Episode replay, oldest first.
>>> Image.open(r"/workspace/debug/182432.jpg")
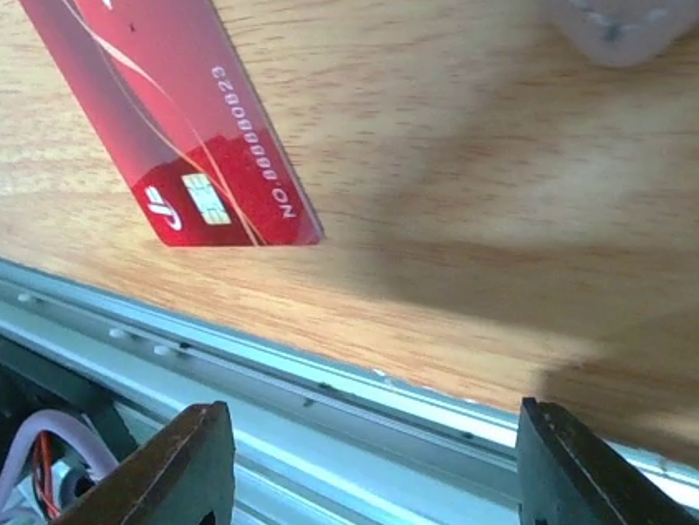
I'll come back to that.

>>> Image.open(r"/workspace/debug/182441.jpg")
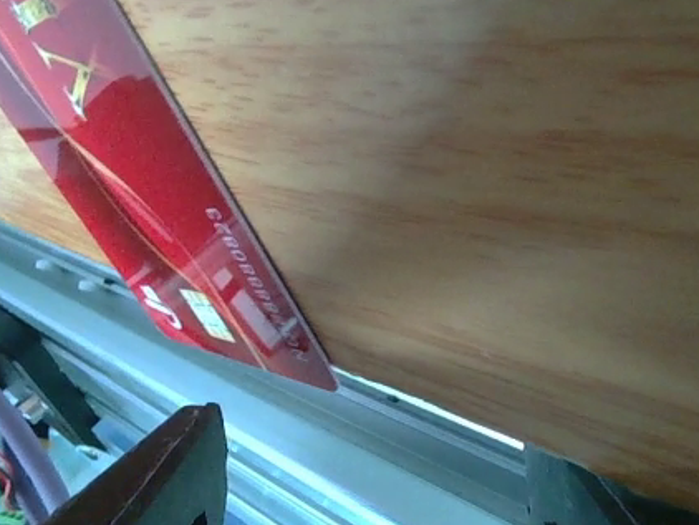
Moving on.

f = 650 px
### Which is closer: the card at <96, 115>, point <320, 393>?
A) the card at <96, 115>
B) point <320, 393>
A) the card at <96, 115>

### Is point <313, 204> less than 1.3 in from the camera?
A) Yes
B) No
B) No

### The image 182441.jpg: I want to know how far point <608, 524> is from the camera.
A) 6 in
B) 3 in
B) 3 in

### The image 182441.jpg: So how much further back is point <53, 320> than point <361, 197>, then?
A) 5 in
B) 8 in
A) 5 in

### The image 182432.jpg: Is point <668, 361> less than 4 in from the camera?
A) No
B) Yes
B) Yes

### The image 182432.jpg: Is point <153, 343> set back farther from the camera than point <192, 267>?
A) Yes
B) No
A) Yes

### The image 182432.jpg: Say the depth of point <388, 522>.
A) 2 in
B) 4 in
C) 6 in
C) 6 in

